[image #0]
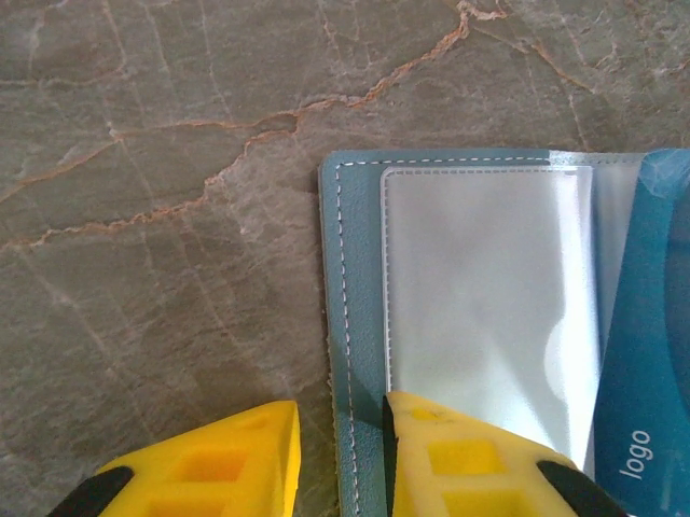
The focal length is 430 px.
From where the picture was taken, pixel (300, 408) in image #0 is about 3.6 inches away.
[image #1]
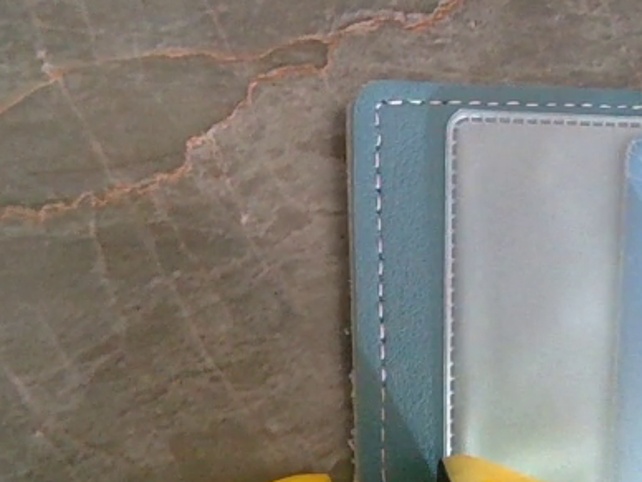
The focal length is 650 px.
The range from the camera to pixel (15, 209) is 3.4 inches.
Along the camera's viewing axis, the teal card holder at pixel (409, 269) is 3.7 inches out.
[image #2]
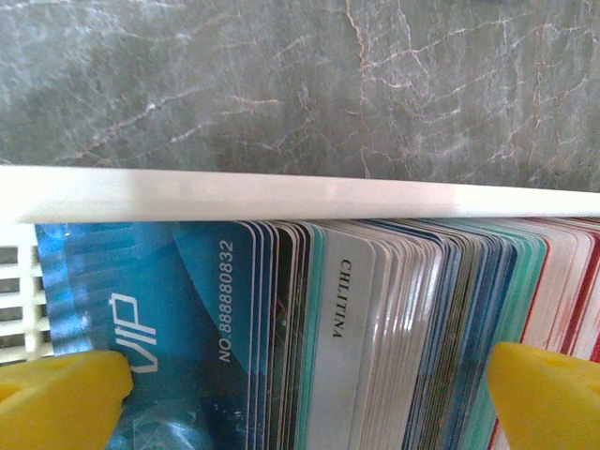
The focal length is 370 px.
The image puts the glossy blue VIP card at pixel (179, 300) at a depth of 2.8 inches.
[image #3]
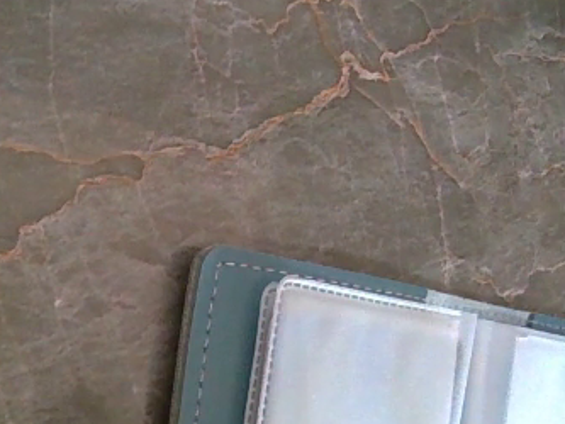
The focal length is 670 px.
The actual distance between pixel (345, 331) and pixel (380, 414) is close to 0.8 inches.
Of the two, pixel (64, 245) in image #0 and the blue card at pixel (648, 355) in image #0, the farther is the blue card at pixel (648, 355) in image #0.
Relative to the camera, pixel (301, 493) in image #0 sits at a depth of 3.7 inches.
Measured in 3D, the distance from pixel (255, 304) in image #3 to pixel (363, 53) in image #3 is 2.5 inches.
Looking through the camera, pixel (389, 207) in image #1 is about 3.7 inches away.
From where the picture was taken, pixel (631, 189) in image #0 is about 4.4 inches away.
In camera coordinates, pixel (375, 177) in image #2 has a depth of 5.0 inches.
